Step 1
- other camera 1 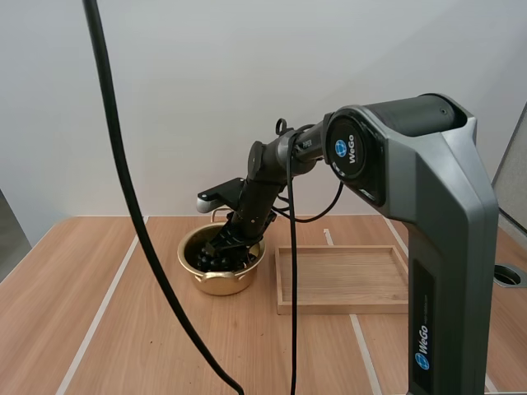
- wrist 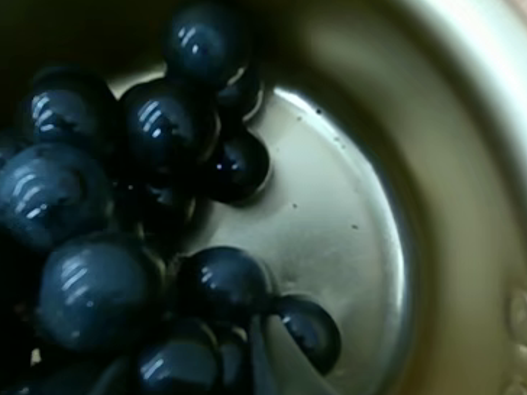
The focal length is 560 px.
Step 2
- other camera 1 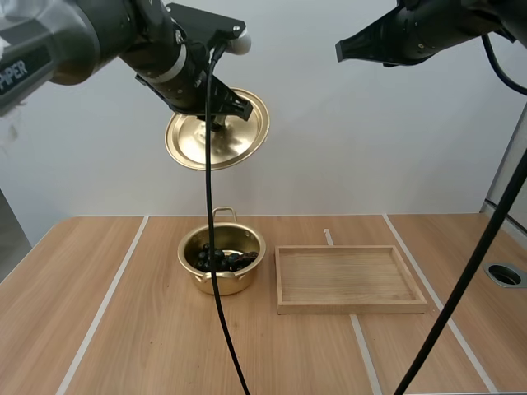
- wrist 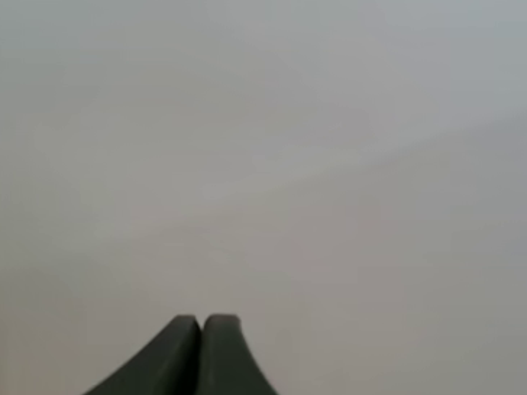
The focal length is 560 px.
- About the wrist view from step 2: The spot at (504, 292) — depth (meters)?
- 0.358m
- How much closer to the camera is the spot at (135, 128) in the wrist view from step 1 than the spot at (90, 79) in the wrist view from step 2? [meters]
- 0.193m
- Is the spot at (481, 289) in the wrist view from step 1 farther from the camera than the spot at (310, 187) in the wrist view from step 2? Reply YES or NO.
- NO
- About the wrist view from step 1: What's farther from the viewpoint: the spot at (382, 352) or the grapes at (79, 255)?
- The spot at (382, 352)
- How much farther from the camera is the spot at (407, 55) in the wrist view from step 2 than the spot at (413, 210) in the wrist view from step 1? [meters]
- 0.142m
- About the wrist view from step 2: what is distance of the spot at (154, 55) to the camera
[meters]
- 0.302m
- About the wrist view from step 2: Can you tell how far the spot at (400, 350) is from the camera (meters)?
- 0.400m
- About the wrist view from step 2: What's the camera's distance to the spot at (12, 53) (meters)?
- 0.313m
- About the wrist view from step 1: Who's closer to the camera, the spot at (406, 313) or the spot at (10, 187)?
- The spot at (10, 187)
